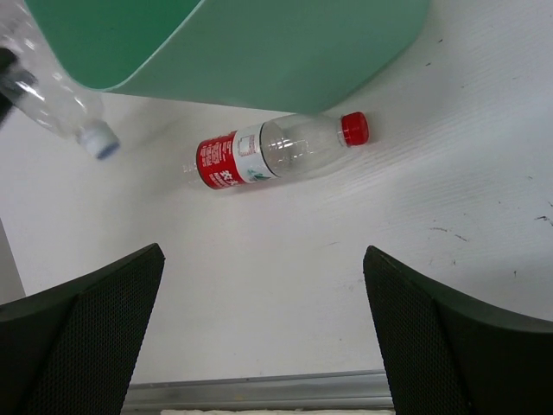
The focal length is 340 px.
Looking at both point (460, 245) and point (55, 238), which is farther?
point (55, 238)

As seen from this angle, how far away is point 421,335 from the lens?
0.09 metres

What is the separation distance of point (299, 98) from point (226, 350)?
14.90 inches

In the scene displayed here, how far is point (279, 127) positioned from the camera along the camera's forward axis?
0.38 m

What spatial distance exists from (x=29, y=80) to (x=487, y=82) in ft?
1.41

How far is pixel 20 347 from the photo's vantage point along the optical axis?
6.8 cm

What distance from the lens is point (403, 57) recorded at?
1.088 ft

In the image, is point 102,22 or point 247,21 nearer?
point 247,21

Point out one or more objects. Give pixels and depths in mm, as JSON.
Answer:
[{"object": "bin", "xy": [260, 44], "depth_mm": 181}, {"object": "red-labelled bottle", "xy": [276, 155], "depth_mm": 367}]

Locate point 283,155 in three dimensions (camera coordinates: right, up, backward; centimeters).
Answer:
(0.8, 6.3, -37.1)

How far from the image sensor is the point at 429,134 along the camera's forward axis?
1.087 feet

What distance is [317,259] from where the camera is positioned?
16.09 inches

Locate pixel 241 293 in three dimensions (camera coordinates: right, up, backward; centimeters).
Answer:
(-4.9, -11.2, -47.2)

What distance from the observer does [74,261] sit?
65.8cm

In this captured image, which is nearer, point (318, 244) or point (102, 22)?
point (102, 22)

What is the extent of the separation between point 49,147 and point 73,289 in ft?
2.23

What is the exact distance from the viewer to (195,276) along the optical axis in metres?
0.51

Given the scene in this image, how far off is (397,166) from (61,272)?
679mm
